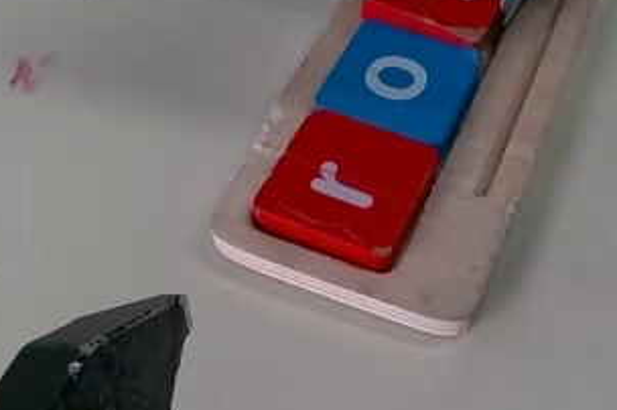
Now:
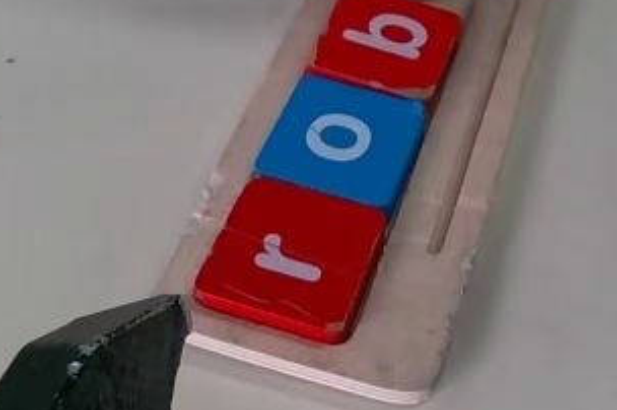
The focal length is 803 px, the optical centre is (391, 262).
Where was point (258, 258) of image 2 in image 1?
[315, 183]
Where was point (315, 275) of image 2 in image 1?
[367, 202]
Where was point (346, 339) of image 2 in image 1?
[391, 268]
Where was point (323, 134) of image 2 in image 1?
[382, 75]
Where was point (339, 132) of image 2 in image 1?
[397, 74]
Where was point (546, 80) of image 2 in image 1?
[601, 40]
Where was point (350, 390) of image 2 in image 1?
[393, 316]
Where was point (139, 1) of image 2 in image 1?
out of view
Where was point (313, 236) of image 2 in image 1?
[367, 166]
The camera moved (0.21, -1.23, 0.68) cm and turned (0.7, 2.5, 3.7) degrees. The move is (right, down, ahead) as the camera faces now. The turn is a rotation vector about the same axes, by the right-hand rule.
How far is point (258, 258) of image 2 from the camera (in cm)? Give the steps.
Match in image 1: (315, 183)
Lens distortion: small
With the camera's turn undone = (315, 183) rotated by (-0.7, -2.5, -3.7) degrees = (275, 199)
Shift in y = 199 - 258 = -59 px
Pixels from centre = 199 - 262 = -63 px
Depth = (focal length * move down - pixels from centre * move ahead) / shift = (803 * (-1.23) - (-63) * 0.68) / (-59) = (-987.69 - (-42.84)) / (-59) = -944.85 / (-59) = 16.0 cm
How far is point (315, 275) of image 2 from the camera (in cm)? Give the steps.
Match in image 1: (367, 202)
Lens distortion: small
With the camera's turn undone = (367, 202) rotated by (-0.7, -2.5, -3.7) degrees = (328, 215)
Shift in y = 215 - 275 = -60 px
Pixels from centre = 215 - 262 = -47 px
Depth = (focal length * move down - pixels from centre * move ahead) / shift = (803 * (-1.23) - (-47) * 0.68) / (-60) = (-987.69 - (-31.96)) / (-60) = -955.73 / (-60) = 15.9 cm
